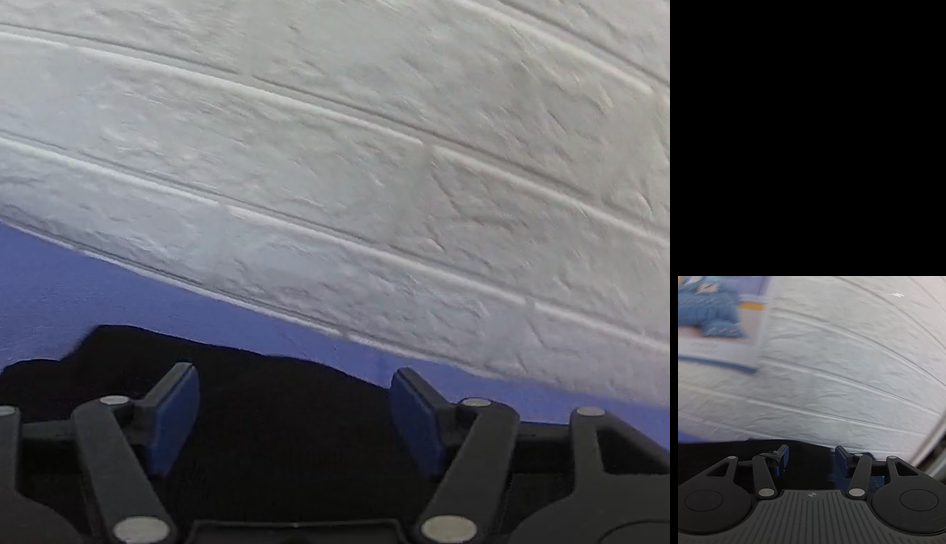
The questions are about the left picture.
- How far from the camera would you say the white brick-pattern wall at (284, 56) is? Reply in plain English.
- The range from the camera to the white brick-pattern wall at (284, 56) is 231 millimetres.
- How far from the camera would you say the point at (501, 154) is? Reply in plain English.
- The range from the camera to the point at (501, 154) is 251 millimetres.
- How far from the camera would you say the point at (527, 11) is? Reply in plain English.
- The range from the camera to the point at (527, 11) is 200 millimetres.
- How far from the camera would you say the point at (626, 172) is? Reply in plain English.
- The range from the camera to the point at (626, 172) is 244 millimetres.
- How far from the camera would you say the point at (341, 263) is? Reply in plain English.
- The range from the camera to the point at (341, 263) is 311 millimetres.
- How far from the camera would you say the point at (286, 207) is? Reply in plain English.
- The range from the camera to the point at (286, 207) is 289 millimetres.
